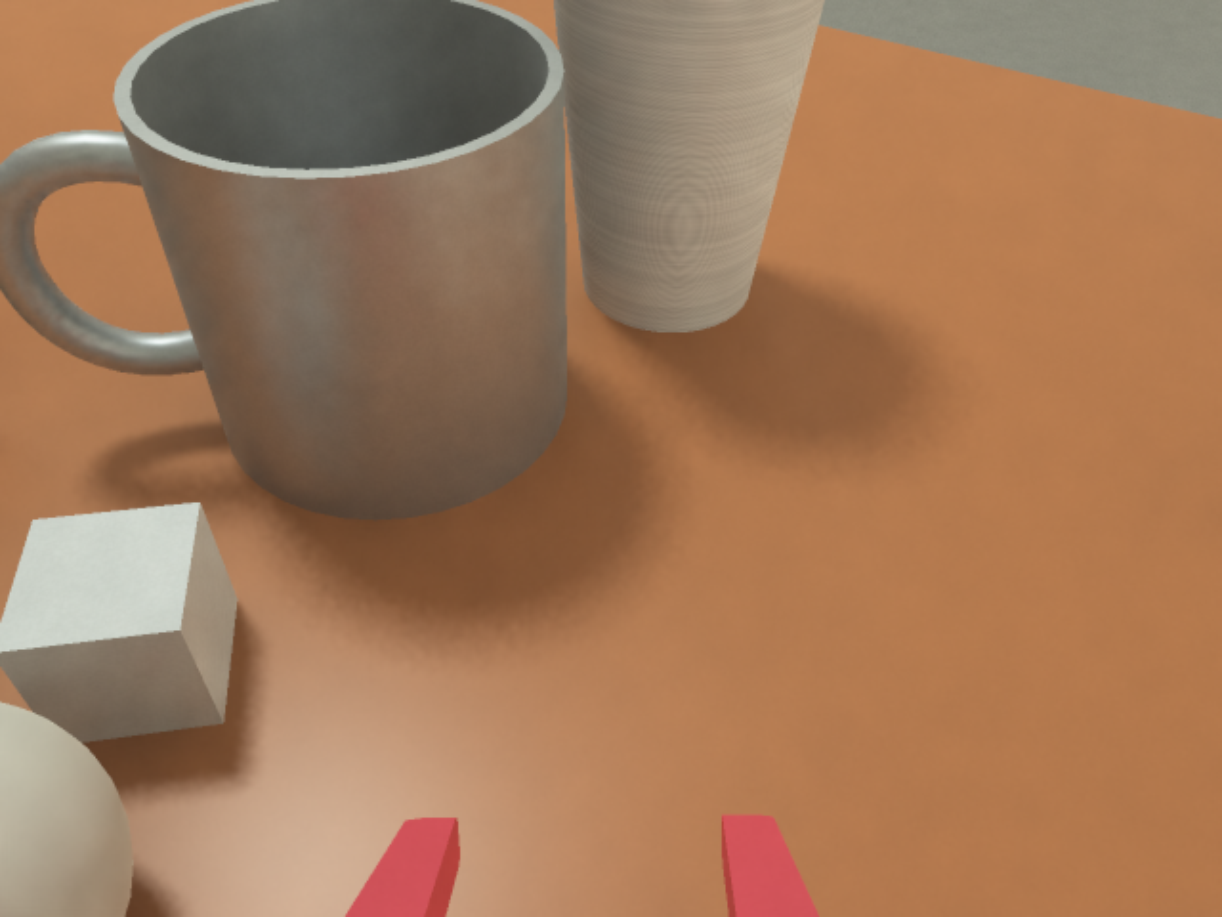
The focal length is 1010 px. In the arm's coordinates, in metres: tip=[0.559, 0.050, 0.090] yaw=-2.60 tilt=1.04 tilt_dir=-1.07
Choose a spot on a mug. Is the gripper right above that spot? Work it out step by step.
Mug: pixel (338, 276)
Where the gripper would land if lowered straight down: (588, 894)
Error right in the picture ≈ -0.048 m
Error up in the picture ≈ 0.084 m
Picture right, in the arm's axes = (cos(yaw), sin(yaw)) = (cos(-2.60), sin(-2.60)) = (-0.857, -0.516)
Picture up, in the arm's axes = (-sin(yaw), cos(yaw)) = (0.516, -0.857)
Move = error right · picture right + error up · picture up = -0.048 · (-0.857, -0.516) + 0.084 · (0.516, -0.857) = (0.084, -0.047) m
New position = tip + move = (0.559, 0.050) + (0.084, -0.047) = (0.643, 0.003) m
Distance to move = √(0.084² + (-0.047)²) = 0.096 m
Lined up (within 0.02 m)? 0.096 ≥ 0.02, so no
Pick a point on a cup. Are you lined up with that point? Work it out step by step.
Cup: pixel (678, 146)
Where the gripper would land if lowered straight down: (588, 894)
Error right in the picture ≈ 0.017 m
Error up in the picture ≈ 0.151 m
Picture right, in the arm's axes = (cos(yaw), sin(yaw)) = (cos(-2.60), sin(-2.60)) = (-0.857, -0.516)
Picture up, in the arm's axes = (-sin(yaw), cos(yaw)) = (0.516, -0.857)
Move = error right · picture right + error up · picture up = 0.017 · (-0.857, -0.516) + 0.151 · (0.516, -0.857) = (0.063, -0.138) m
New position = tip + move = (0.559, 0.050) + (0.063, -0.138) = (0.622, -0.088) m
Distance to move = √(0.063² + (-0.138)²) = 0.152 m
Lined up (within 0.02 m)? 0.152 ≥ 0.02, so no
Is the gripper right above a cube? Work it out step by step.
Cube: pixel (121, 623)
Where the gripper would land if lowered straight down: (588, 894)
Error right in the picture ≈ -0.080 m
Error up in the picture ≈ 0.032 m
Picture right, in the arm's axes = (cos(yaw), sin(yaw)) = (cos(-2.60), sin(-2.60)) = (-0.857, -0.516)
Picture up, in the arm's axes = (-sin(yaw), cos(yaw)) = (0.516, -0.857)
Move = error right · picture right + error up · picture up = -0.080 · (-0.857, -0.516) + 0.032 · (0.516, -0.857) = (0.085, 0.014) m
New position = tip + move = (0.559, 0.050) + (0.085, 0.014) = (0.644, 0.064) m
Distance to move = √(0.085² + 0.014²) = 0.086 m
Lined up (within 0.02 m)? 0.086 ≥ 0.02, so no
